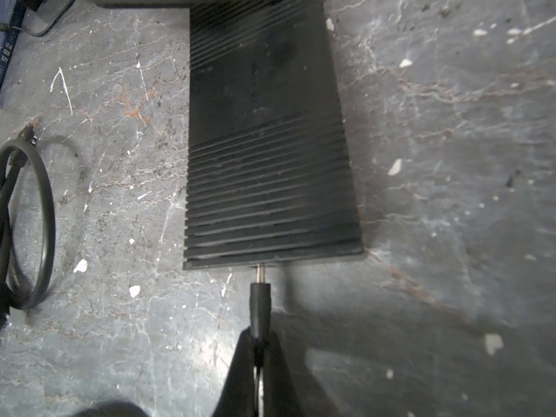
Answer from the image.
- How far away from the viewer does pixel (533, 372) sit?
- roughly 7.4 cm
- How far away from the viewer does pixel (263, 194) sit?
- roughly 9.0 cm
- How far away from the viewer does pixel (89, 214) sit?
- roughly 15.3 cm
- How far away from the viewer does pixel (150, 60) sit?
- roughly 16.6 cm
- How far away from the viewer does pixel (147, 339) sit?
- roughly 11.7 cm
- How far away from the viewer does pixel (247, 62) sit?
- roughly 11.0 cm
